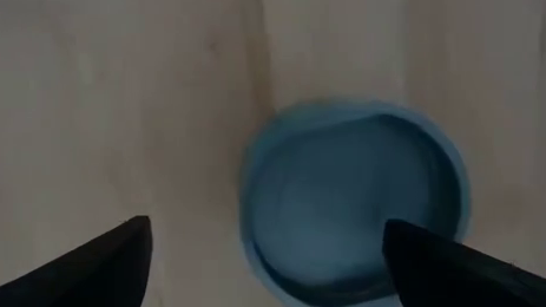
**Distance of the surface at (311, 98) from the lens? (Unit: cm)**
13.5cm

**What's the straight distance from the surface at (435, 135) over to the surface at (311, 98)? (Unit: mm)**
42mm

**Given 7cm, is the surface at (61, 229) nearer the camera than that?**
no

